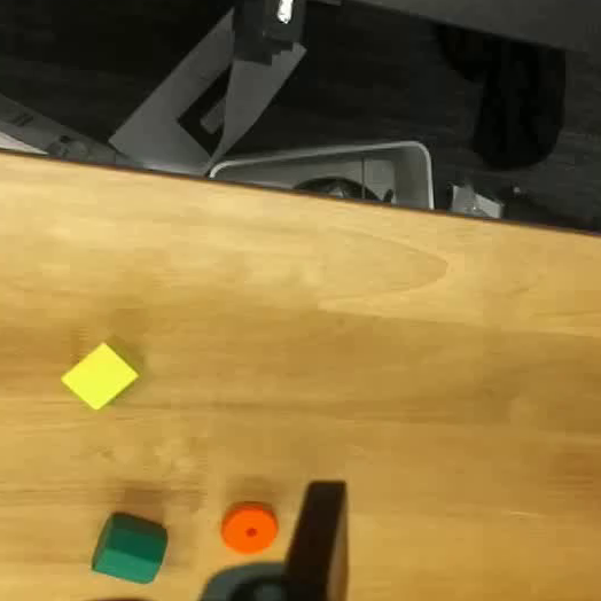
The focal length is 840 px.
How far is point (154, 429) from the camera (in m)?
0.554
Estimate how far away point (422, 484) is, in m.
0.626
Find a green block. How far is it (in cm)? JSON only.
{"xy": [131, 539], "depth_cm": 54.5}
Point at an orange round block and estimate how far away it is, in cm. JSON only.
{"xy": [249, 525], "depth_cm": 57.6}
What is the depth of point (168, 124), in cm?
115.9
